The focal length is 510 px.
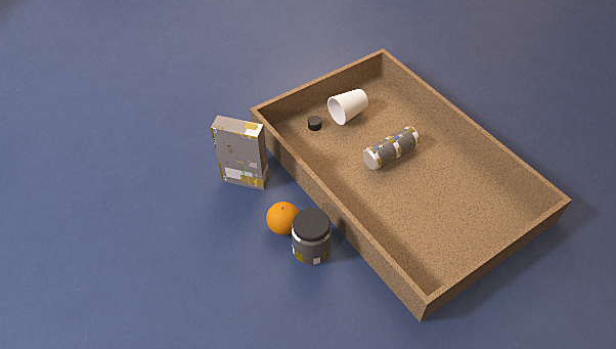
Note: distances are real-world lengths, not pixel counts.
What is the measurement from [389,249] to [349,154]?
27.0 cm

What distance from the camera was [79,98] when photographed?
1325 mm

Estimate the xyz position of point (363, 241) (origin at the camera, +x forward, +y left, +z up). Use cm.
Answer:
(97.9, -10.9, -12.9)

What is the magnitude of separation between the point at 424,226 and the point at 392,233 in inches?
2.80

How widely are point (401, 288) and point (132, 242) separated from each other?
0.548 metres

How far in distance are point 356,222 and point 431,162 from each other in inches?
11.79

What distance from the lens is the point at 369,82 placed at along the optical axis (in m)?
1.359

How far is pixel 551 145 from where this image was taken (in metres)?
1.214

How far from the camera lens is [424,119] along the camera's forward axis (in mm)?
1270

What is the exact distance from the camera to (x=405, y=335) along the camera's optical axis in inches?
35.95

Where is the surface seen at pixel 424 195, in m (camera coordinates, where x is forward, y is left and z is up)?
(1.115, -0.258, -0.048)

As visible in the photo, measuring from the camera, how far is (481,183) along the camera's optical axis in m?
1.136

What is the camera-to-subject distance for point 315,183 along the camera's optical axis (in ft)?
3.464

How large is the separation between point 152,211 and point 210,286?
0.228 meters

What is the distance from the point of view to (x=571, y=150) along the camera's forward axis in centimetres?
120.3

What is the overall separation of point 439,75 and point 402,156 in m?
0.324

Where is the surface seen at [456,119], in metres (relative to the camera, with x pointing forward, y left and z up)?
(1.192, -0.351, 0.129)

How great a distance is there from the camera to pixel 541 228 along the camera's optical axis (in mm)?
1028
